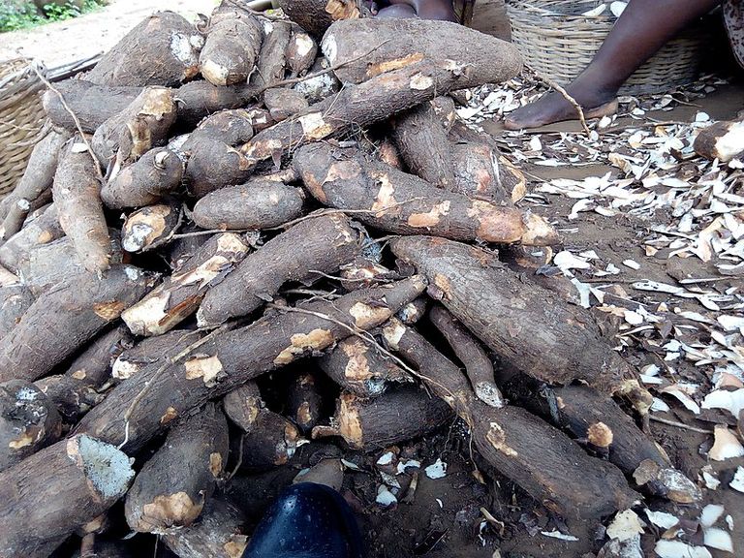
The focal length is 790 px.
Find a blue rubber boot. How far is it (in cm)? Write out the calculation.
Position in the image: (307, 526)
Edge pixels: (254, 532), (356, 521)
Size in pixels = sqrt((356 - 254)**2 + (532 - 521)**2) = 103 px
Actual size ~ 9.5 cm
Depth = focal length * actual size / size in pixels = 790 * 9.5 / 103 = 72.9 cm
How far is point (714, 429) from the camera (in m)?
0.821
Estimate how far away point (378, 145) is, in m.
0.939
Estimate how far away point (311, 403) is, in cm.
83.6
